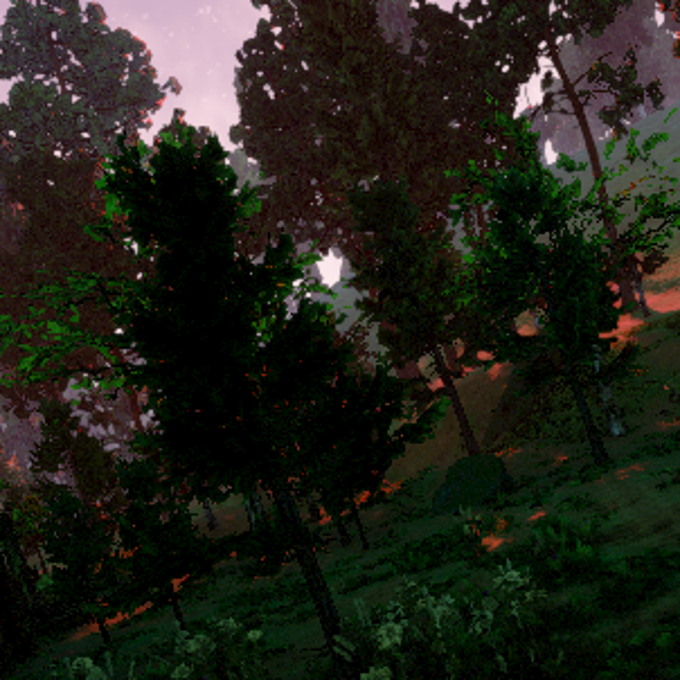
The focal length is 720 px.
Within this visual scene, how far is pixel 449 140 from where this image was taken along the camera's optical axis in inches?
2106

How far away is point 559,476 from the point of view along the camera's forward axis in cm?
2083

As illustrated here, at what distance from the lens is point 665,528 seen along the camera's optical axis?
32.9 ft

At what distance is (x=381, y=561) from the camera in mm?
15578

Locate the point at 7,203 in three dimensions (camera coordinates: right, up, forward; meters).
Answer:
(-35.24, 13.62, 86.85)

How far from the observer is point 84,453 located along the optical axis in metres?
39.8

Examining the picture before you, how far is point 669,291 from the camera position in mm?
49836

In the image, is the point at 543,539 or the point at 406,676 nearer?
the point at 406,676

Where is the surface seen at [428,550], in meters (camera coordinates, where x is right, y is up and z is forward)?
(1.99, -4.69, 15.31)

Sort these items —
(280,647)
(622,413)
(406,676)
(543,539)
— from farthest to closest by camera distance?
(622,413) → (543,539) → (280,647) → (406,676)

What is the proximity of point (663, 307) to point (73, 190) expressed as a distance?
4417 centimetres

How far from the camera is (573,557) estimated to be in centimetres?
959

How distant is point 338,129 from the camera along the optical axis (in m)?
55.3

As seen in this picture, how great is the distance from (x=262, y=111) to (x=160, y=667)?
53171 mm

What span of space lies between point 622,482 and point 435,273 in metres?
20.6

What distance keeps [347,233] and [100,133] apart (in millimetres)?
30933

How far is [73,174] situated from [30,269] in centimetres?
865

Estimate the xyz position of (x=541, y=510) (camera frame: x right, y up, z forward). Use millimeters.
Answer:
(4633, -3898, 15680)

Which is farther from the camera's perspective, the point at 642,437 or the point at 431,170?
the point at 431,170

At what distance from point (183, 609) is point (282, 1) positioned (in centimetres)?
5944

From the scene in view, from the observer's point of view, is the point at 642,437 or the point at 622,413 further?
the point at 622,413

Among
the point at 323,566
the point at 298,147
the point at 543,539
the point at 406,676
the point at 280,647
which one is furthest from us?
the point at 298,147

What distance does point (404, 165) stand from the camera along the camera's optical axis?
2184 inches
